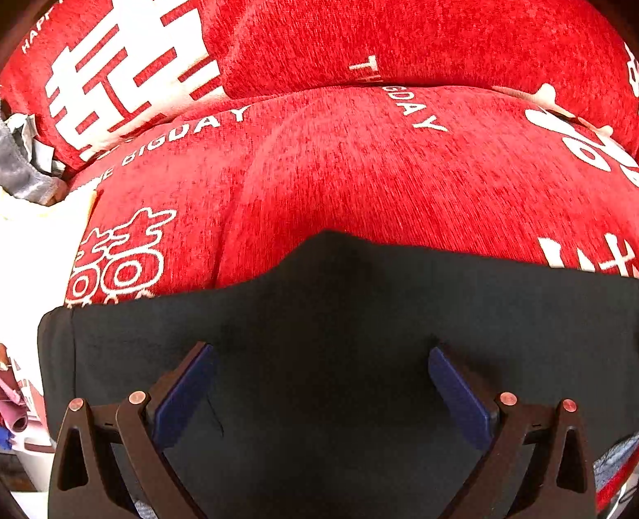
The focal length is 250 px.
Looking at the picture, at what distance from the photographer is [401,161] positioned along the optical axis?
0.18 metres

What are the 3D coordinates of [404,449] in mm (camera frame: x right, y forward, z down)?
(36, 81, 81)

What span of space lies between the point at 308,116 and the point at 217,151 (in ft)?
0.35

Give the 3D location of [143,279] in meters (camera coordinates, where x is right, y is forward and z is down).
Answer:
(-0.147, 0.173, 0.016)

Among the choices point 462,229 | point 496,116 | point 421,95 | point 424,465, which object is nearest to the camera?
point 424,465

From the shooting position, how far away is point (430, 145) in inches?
7.19

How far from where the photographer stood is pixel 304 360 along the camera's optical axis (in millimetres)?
103

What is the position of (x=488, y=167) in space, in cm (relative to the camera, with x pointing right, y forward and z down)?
(13.7, 16.2, -7.7)

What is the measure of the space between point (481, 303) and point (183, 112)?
1.330ft

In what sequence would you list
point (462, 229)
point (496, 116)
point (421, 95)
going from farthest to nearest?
1. point (421, 95)
2. point (496, 116)
3. point (462, 229)

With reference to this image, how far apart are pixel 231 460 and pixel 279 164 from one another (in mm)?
225

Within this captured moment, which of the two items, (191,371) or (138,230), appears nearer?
(191,371)

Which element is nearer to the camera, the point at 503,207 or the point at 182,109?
the point at 503,207

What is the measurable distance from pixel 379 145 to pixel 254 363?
0.608ft

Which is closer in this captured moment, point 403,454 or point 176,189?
point 403,454

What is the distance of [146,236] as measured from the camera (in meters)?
0.19

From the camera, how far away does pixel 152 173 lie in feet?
0.77

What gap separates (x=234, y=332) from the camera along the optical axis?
0.12 m

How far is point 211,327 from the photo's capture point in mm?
119

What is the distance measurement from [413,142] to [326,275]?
0.497 feet

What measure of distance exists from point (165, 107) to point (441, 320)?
408 millimetres

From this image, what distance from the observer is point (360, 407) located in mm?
92

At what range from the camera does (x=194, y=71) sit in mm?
225
